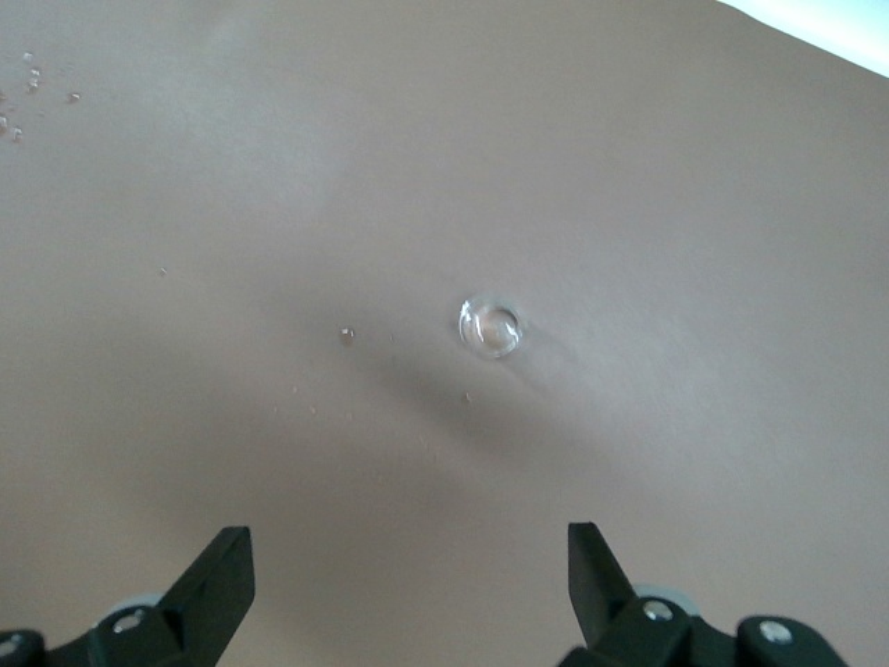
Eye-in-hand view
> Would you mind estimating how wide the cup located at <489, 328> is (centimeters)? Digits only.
5.7
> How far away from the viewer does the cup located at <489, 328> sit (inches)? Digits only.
19.2
